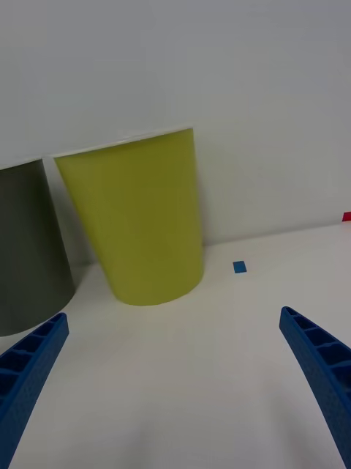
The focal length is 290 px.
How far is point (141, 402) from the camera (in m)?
0.27
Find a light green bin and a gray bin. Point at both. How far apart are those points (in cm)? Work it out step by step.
Light green bin: pixel (138, 220), depth ≈ 36.0 cm
Gray bin: pixel (25, 245), depth ≈ 39.0 cm
Difference across the image ≈ 16.2 cm
Depth difference = 39.0 - 36.0 = 3.0 cm
Distance = √(difference across the image² + depth difference²) = √(16.2² + 3.0²) = 16.5 cm
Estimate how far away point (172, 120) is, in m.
0.48
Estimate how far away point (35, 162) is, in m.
0.39
